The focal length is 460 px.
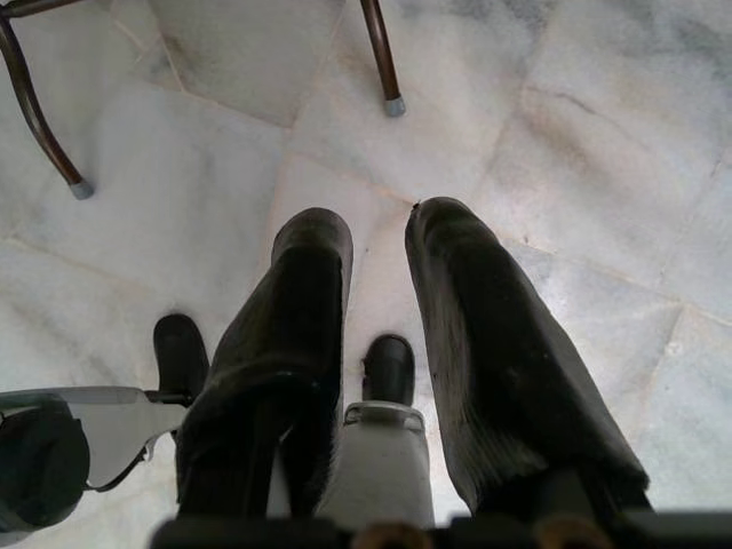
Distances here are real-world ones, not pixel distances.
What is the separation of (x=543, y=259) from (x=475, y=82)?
262 millimetres

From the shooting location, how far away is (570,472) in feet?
0.260

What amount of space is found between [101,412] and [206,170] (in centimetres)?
37.5

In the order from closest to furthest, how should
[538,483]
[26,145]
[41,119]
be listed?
1. [538,483]
2. [41,119]
3. [26,145]

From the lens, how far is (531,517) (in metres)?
0.080

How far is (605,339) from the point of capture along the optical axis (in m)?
0.636

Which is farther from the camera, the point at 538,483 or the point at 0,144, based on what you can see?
the point at 0,144

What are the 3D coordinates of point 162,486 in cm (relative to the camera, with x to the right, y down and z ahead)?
(-29.8, 31.9, 67.8)

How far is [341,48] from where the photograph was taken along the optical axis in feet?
2.117

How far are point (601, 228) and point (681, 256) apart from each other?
114 mm

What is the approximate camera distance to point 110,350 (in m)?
0.682

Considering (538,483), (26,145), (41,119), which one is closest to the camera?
(538,483)

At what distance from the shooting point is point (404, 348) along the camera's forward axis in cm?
64.1

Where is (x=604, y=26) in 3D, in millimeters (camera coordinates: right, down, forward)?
(327, -333, 625)

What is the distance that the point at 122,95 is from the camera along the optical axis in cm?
67.2

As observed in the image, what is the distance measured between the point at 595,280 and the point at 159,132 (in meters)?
0.654

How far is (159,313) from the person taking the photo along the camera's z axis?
674mm

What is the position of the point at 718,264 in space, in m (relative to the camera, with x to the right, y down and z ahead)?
(0.481, -0.008, 0.622)

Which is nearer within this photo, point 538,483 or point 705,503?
point 538,483

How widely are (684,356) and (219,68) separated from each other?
2.517 ft

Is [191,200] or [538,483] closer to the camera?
[538,483]

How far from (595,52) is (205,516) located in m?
0.734

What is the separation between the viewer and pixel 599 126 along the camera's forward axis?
24.75 inches
